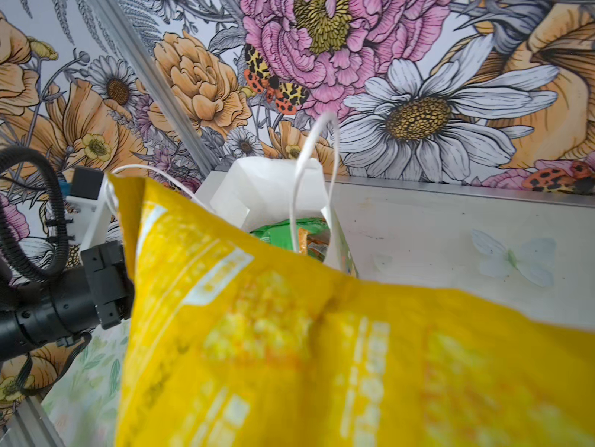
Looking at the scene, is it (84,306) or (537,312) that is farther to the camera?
(537,312)

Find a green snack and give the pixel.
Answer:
(279, 234)

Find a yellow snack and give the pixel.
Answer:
[310, 329]

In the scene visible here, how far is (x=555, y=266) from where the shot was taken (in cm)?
40.4

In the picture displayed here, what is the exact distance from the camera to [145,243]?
7.8cm

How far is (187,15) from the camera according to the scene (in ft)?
1.674

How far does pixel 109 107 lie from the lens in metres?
0.585

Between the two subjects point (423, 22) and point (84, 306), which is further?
point (423, 22)

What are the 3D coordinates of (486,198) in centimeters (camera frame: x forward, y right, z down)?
(49.9, 34.3, -4.1)

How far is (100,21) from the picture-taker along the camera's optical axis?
1.802 ft

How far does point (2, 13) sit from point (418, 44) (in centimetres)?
71.5

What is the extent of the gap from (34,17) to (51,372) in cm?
72.1

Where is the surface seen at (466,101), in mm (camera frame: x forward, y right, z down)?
(435, 263, -178)

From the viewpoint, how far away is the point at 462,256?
445 mm

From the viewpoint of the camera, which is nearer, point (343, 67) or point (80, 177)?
point (80, 177)

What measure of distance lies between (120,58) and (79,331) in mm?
657

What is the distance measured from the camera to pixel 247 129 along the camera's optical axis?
68.2 cm

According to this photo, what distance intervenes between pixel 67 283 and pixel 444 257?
518 millimetres

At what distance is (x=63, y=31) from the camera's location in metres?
0.495
